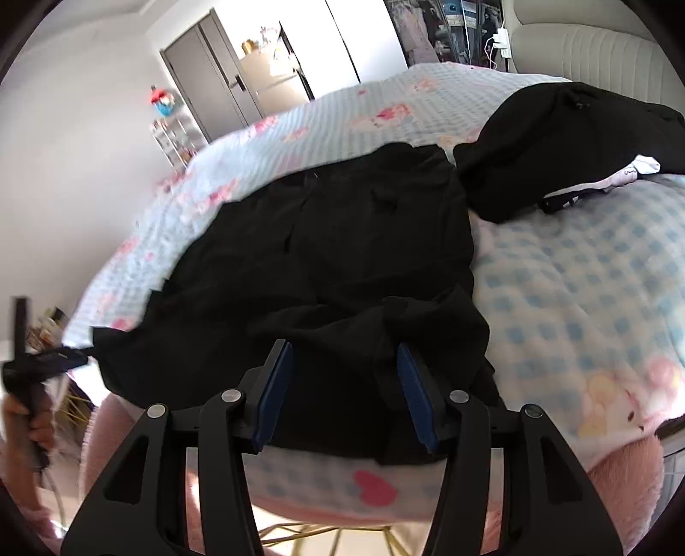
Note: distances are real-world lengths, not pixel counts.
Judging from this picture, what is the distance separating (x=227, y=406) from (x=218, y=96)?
327.5 cm

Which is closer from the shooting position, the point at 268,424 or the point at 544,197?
the point at 268,424

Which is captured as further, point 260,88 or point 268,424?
point 260,88

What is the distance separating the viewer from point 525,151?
0.856 ft

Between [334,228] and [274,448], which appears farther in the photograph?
[334,228]

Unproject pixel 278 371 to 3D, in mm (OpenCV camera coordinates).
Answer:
(-24, 33, 93)

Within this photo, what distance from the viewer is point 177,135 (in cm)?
224.9

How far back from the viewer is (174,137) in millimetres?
2231

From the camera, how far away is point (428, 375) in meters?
0.088

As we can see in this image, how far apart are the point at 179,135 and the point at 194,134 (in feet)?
0.718

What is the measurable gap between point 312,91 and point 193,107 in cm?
174.5

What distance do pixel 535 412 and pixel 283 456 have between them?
21.1 centimetres

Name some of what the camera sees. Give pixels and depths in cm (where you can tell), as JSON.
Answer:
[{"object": "black garment", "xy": [343, 256], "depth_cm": 33.1}, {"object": "grey door", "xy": [205, 77], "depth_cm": 196.3}, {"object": "pale padded headboard", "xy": [600, 56]}, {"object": "small shelf rack", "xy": [176, 141], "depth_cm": 226.4}, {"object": "bed", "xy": [577, 273]}]

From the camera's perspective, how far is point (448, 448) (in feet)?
0.204

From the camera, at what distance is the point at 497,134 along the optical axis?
0.967ft

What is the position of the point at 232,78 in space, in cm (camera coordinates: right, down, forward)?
(-116.3, -215.3, 197.3)

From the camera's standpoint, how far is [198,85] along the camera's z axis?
2046mm

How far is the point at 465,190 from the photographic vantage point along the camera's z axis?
13.26 inches
